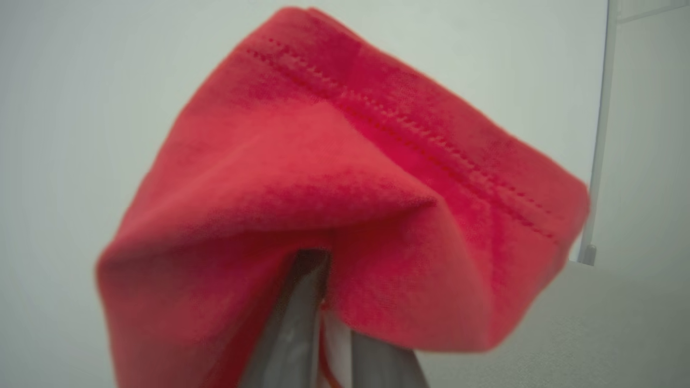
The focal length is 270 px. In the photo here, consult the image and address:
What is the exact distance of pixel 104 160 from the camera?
13.11 inches

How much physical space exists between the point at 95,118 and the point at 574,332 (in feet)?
2.63

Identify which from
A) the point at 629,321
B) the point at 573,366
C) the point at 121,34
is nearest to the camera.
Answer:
the point at 121,34

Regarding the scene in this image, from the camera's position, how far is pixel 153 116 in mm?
345

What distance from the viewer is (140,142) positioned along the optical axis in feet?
1.14

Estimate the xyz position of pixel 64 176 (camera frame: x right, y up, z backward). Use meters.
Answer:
(-0.362, 0.047, -0.318)

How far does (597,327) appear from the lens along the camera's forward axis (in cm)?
44.7

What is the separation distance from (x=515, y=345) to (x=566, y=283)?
11.65 inches

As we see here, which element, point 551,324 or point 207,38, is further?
point 551,324

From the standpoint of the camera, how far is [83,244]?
34.2 centimetres

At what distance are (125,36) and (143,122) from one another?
10.4cm

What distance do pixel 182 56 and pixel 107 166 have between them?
0.18 m

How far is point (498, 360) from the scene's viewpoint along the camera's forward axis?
390 millimetres

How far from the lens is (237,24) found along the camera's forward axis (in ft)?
1.20

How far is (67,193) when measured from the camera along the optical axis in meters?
0.32

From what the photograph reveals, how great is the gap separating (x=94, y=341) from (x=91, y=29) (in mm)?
439

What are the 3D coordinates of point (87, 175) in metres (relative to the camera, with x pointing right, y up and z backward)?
(-0.339, 0.050, -0.328)

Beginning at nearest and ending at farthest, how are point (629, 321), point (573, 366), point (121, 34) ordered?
point (121, 34), point (573, 366), point (629, 321)

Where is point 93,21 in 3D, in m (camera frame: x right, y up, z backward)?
(-0.341, 0.258, -0.327)

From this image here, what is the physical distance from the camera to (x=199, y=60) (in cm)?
35.2

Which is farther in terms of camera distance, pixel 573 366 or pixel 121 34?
pixel 573 366

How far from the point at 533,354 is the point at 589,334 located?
12.9cm
